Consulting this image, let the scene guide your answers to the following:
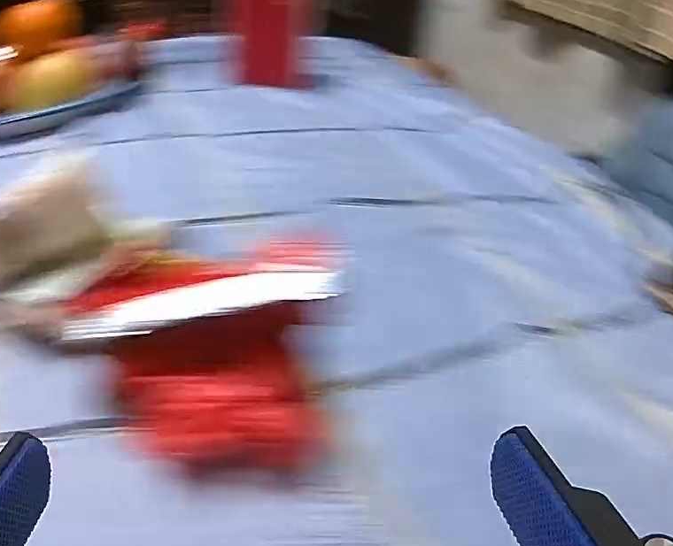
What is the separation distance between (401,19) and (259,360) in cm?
195.4

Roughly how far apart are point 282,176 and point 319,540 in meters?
0.305

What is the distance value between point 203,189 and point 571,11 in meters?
1.254

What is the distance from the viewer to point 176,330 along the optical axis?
0.616ft

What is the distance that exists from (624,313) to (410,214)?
0.168 m

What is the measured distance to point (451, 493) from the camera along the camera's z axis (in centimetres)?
19.9

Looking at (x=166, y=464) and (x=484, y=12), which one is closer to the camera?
(x=166, y=464)

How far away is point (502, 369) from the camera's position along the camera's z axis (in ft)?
0.870

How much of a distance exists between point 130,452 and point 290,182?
26.7 centimetres

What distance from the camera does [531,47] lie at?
1456 millimetres

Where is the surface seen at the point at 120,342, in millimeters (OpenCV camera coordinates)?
(-80, 26, 190)

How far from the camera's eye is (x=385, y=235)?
364mm

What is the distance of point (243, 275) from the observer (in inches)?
7.46

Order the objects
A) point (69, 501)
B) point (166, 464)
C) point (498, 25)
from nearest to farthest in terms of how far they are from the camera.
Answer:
1. point (69, 501)
2. point (166, 464)
3. point (498, 25)

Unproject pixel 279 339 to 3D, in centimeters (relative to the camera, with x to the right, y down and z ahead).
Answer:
(-2.0, 2.4, 19.5)

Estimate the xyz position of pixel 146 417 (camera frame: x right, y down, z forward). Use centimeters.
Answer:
(-6.9, 5.3, 18.7)

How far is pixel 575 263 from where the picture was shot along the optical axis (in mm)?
368

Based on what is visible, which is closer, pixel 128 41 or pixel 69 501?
pixel 69 501

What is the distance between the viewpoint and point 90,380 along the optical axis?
222 mm

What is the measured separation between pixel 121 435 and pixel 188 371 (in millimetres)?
45

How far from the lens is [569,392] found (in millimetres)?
256

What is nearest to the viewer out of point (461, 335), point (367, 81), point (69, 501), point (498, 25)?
point (69, 501)

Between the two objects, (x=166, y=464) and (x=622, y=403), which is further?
(x=622, y=403)
